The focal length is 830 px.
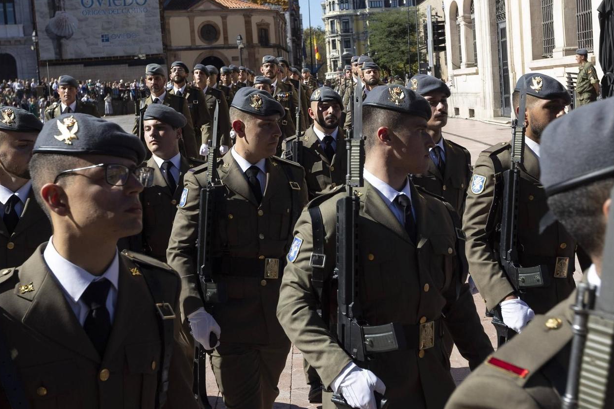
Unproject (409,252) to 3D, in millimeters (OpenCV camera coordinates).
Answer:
(442, 208, 3533)

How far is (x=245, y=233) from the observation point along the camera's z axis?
4857mm

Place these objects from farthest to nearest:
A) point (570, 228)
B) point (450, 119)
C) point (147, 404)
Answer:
point (450, 119) > point (147, 404) > point (570, 228)

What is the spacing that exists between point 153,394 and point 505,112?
25.8 m

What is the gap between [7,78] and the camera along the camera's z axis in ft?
203

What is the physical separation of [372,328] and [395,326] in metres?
0.11

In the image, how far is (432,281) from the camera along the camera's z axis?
3.54 meters

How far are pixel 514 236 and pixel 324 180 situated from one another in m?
3.87

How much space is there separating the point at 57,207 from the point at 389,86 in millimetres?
1816

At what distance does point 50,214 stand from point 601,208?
6.04 feet

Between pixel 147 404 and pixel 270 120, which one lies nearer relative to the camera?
pixel 147 404

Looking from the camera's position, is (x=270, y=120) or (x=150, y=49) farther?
(x=150, y=49)

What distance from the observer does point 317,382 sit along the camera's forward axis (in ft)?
17.8

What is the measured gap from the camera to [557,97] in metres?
5.01

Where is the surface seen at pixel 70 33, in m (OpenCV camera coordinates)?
(-16.70, -12.17, 59.04)

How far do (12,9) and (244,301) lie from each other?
201ft

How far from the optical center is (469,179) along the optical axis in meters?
7.24

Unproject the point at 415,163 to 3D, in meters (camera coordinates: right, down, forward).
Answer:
(0.50, -0.19, 3.75)

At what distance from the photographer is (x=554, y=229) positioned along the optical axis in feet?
15.0

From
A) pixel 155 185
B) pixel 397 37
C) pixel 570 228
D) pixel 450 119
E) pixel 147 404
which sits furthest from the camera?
pixel 397 37

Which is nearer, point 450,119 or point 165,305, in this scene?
point 165,305

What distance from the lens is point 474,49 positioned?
3150 cm

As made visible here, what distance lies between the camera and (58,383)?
2555 millimetres
